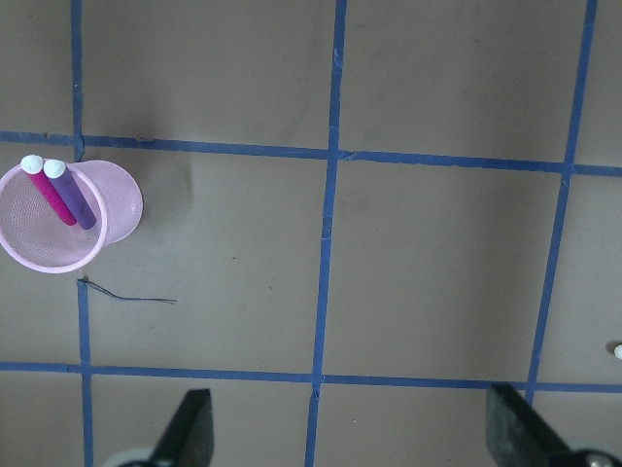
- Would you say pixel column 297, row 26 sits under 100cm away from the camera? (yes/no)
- Yes.
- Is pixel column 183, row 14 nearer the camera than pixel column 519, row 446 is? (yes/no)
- No.
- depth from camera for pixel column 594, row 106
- It's roughly 45.0cm from the lens.
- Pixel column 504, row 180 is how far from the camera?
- It's roughly 46.1cm from the lens.
